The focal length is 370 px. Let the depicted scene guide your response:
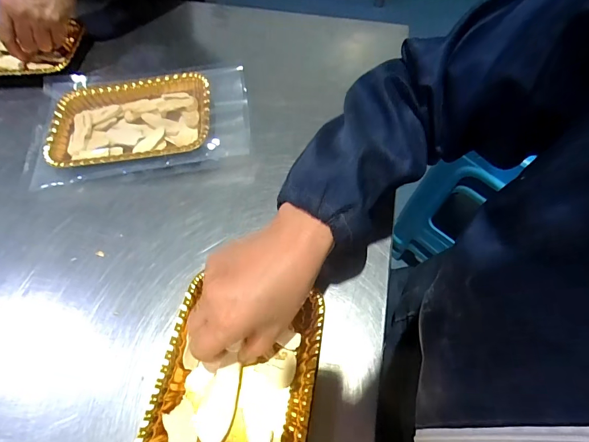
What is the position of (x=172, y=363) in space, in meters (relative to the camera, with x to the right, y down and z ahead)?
(-0.100, 0.117, 0.311)

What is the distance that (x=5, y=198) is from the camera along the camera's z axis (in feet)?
1.402

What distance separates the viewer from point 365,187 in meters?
0.293

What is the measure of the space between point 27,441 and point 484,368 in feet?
1.143

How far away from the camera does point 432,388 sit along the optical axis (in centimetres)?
21.8

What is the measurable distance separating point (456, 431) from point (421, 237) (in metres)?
0.880

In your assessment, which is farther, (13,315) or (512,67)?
(13,315)

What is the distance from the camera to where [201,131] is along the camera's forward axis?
43.3cm

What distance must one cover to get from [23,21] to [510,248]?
64.2 centimetres

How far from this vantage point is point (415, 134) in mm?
308

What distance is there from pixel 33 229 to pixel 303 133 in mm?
322

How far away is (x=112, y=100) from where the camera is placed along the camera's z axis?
0.497m

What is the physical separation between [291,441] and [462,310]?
0.551 feet

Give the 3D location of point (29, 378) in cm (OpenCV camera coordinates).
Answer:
(-23.1, 13.8, 33.1)

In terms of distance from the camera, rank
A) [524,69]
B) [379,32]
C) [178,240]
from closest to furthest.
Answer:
[524,69]
[178,240]
[379,32]

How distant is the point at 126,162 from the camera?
16.64 inches

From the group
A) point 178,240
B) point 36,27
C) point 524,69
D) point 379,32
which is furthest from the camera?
point 379,32

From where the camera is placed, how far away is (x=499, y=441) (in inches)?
6.86

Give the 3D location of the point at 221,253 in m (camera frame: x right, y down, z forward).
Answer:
(-0.056, 0.024, 0.287)

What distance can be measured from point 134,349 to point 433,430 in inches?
10.06

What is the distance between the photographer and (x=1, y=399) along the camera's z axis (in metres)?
0.323

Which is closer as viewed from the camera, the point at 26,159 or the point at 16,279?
the point at 16,279

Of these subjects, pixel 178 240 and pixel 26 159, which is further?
pixel 26 159
